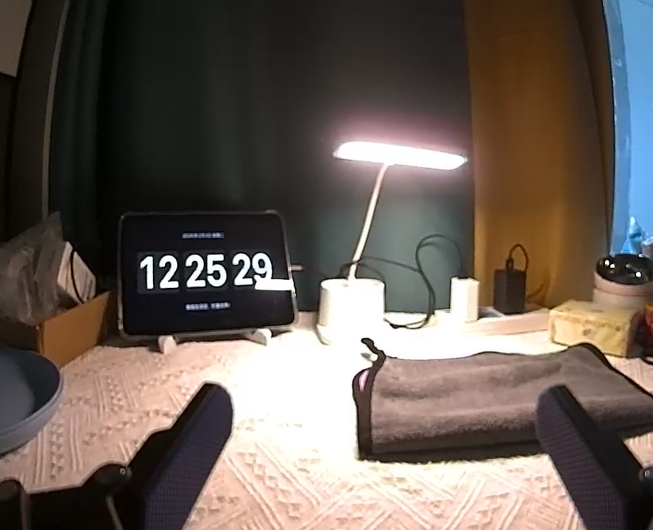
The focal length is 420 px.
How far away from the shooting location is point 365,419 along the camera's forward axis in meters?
0.340

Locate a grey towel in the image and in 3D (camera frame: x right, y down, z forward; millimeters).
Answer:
[492, 403], at (153, 130, 349)

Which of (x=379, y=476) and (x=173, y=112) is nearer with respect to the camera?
(x=379, y=476)

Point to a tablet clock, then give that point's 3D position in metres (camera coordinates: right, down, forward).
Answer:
[206, 274], at (-0.168, 0.013, 0.565)

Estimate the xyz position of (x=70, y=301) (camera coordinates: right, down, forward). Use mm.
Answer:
(-321, 41, 444)

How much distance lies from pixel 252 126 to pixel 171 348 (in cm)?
34.4

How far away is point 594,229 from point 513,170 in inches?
7.22

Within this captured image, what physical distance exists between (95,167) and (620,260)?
88.6 cm

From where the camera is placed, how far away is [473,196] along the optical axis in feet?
2.083

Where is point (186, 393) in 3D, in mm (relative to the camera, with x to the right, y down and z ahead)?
(-147, 129, 395)

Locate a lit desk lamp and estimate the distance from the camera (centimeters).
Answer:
(357,308), 58.4 centimeters

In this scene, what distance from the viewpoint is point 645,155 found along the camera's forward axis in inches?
72.12

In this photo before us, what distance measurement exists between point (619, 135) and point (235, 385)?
2581mm

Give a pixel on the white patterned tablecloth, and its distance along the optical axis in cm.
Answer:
(330, 518), 22.9 cm

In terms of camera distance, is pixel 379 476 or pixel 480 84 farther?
pixel 480 84

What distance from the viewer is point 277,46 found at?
578 mm

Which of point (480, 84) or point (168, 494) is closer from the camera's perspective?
point (168, 494)

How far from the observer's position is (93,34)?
52.4 cm

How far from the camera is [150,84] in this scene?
57.2cm

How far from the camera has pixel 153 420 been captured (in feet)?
1.101

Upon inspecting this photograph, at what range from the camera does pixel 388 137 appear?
0.603 m
